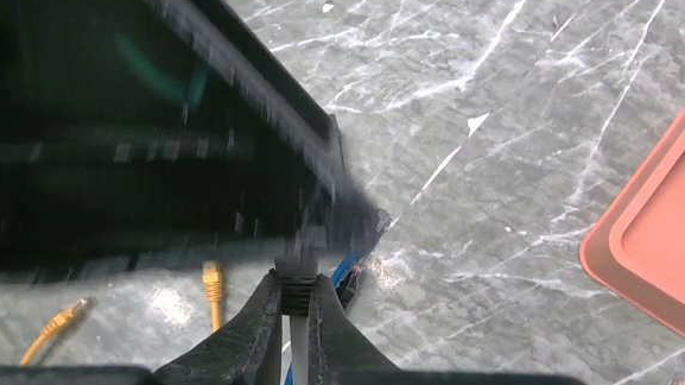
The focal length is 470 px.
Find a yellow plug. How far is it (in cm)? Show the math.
Position in the image: (71, 314)
Edge pixels: (23, 357), (87, 298)
Apparent span = √((87 − 23)² + (357 − 298)²) = 87 px
Actual span ≈ 6.8 cm
Distance = focal length × actual span / apparent span = 470 × 6.8 / 87 = 36.7 cm
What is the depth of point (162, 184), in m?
0.090
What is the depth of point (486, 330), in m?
0.332
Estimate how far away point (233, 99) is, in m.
0.087
